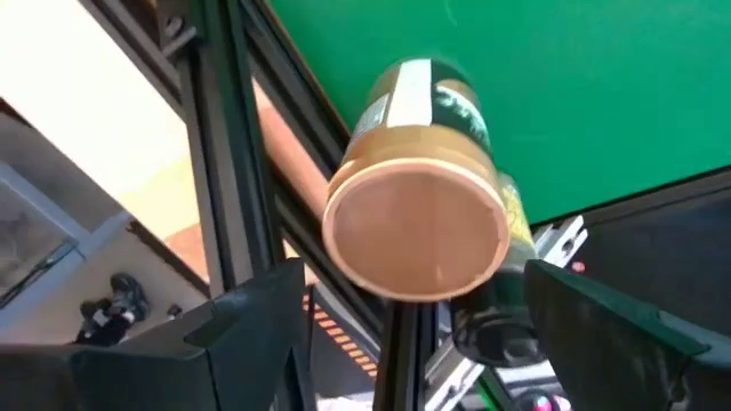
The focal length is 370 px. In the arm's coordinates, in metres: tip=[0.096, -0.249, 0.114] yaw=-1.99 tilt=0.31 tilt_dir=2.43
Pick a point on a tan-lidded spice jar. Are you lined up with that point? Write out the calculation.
Tan-lidded spice jar: at (417, 230)
Where the gripper would land: (403, 242)
Offset right in the picture ≈ 0.004 m
Offset up in the picture ≈ 0.005 m
Picture right, in the arm's axes = (cos(yaw), sin(yaw)) = (cos(-1.99), sin(-1.99)) = (-0.407, -0.913)
Picture up, in the arm's axes = (-sin(yaw), cos(yaw)) = (0.913, -0.407)
Move = offset right × picture right + offset up × picture up = 0.004 × (-0.407, -0.913) + 0.005 × (0.913, -0.407) = (0.003, -0.006) m
New position = tip + move = (0.096, -0.249) + (0.003, -0.006) = (0.099, -0.255) m
Length of the move = √(0.003² + (-0.006)²) = 0.007 m
Lined up (within 0.02 m)? 0.007 < 0.02, so yes
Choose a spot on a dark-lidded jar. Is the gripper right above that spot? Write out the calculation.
Dark-lidded jar: at (490, 327)
Where the gripper would land: (403, 242)
Offset right in the picture ≈ 0.037 m
Offset up in the picture ≈ -0.047 m
Picture right, in the arm's axes = (cos(yaw), sin(yaw)) = (cos(-1.99), sin(-1.99)) = (-0.407, -0.913)
Picture up, in the arm's axes = (-sin(yaw), cos(yaw)) = (0.913, -0.407)
Move = offset right × picture right + offset up × picture up = 0.037 × (-0.407, -0.913) + (-0.047) × (0.913, -0.407) = (-0.058, -0.015) m
New position = tip + move = (0.096, -0.249) + (-0.058, -0.015) = (0.038, -0.264) m
Length of the move = √((-0.058)² + (-0.015)²) = 0.060 m
Lined up (within 0.02 m)? 0.060 ≥ 0.02, so no
